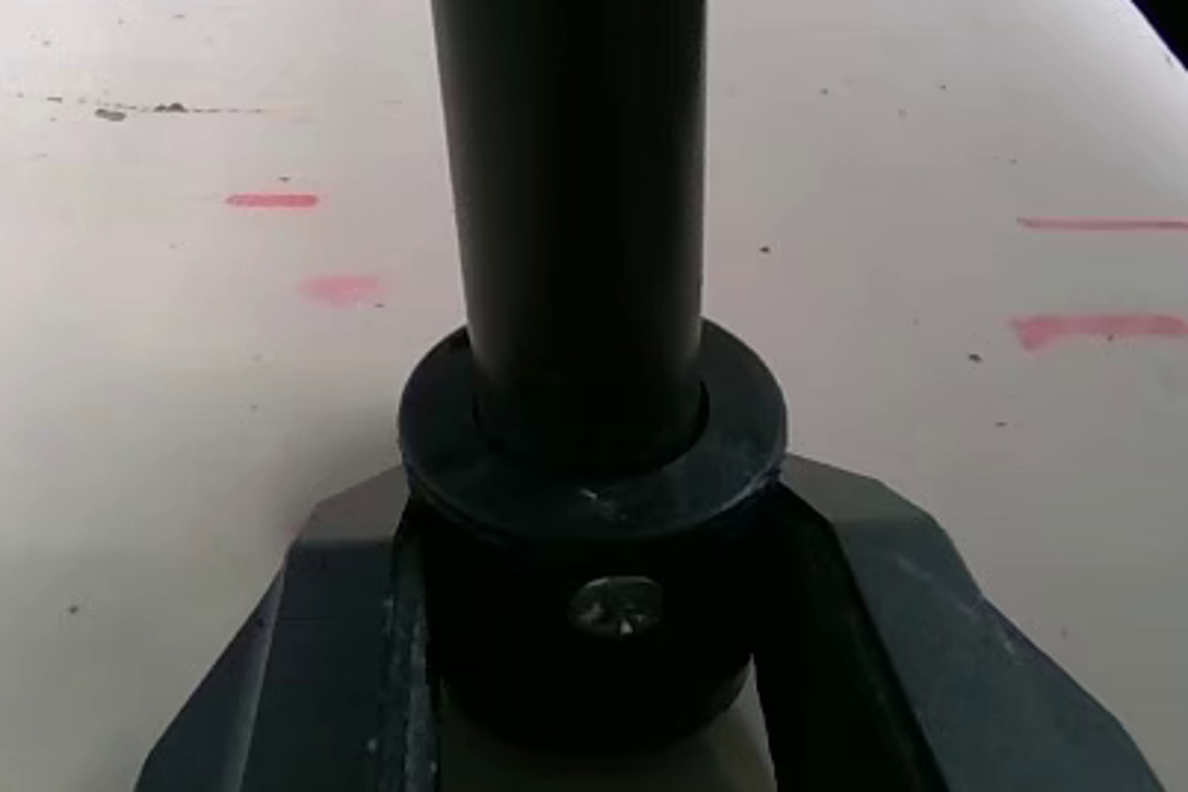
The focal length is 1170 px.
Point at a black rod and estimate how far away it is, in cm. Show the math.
Pixel: (601, 187)
Opposite edges: (441, 73), (701, 73)
Size in pixels = 701 - 441 = 260 px
Actual size ≈ 1.5 cm
Distance from the camera = focal length · actual size / size in pixels = 1170 · 1.5 / 260 = 6.8 cm
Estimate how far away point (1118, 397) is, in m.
0.12
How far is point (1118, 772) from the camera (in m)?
0.06
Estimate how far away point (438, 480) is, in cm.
7.9
